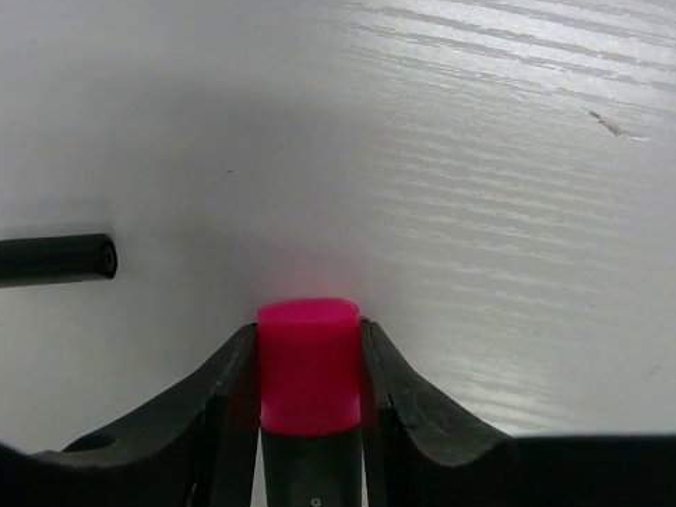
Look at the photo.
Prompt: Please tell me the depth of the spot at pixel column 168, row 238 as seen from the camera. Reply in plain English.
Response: Estimated at 5.7 in.

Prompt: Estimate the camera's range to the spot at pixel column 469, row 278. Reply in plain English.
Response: That's 5.8 in.

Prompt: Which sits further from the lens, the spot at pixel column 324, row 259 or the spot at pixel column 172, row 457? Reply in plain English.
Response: It's the spot at pixel column 324, row 259.

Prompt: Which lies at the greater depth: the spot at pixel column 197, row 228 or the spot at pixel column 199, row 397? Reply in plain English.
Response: That's the spot at pixel column 197, row 228.

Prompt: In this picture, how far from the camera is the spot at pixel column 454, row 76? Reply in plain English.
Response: Approximately 5.3 in.

